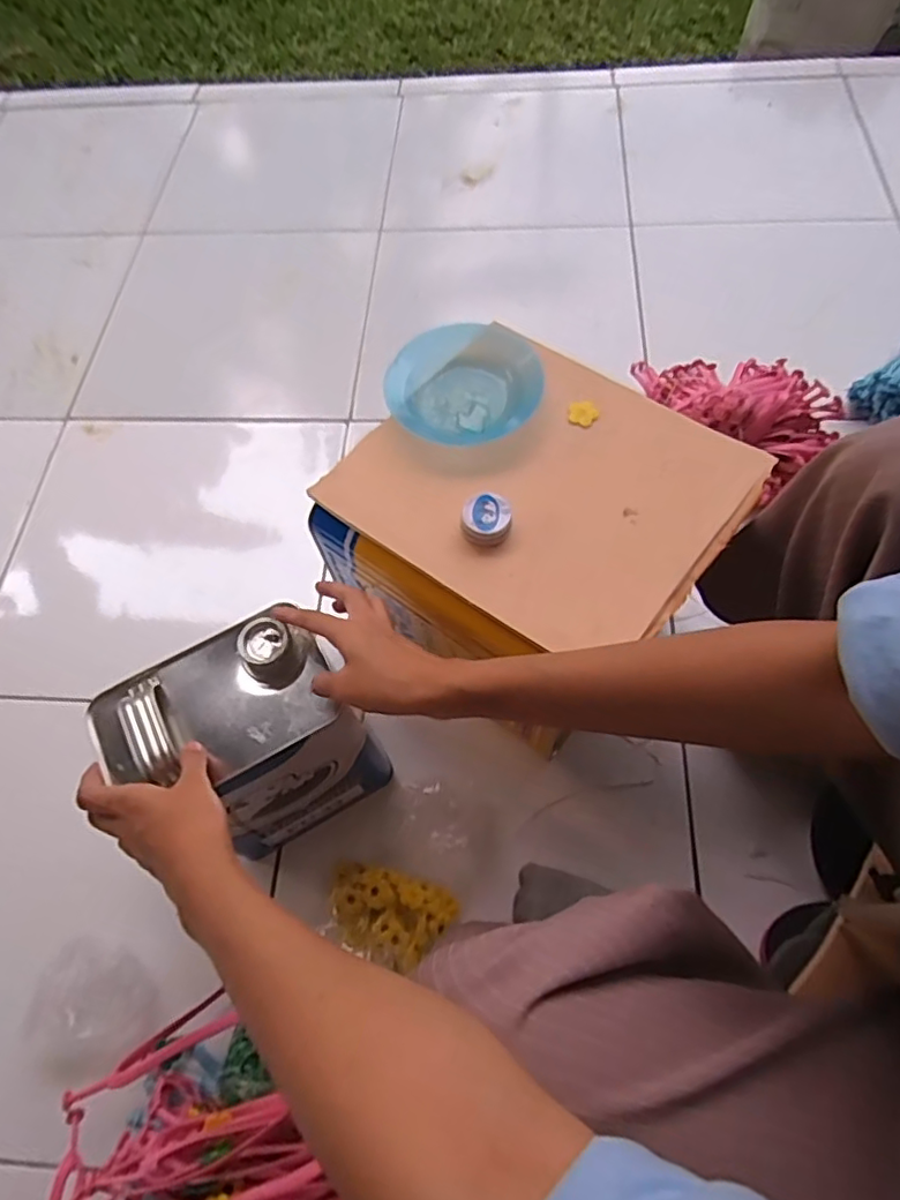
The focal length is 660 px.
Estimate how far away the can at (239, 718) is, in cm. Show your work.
Edges: (105, 779), (323, 652)
Real span ≈ 21.2 cm
Span in pixels = √((323 − 105)² + (779 − 652)²) = 252 px
Depth = focal length × real span ÷ span in pixels = 660 × 21.2 ÷ 252 = 55.5 cm
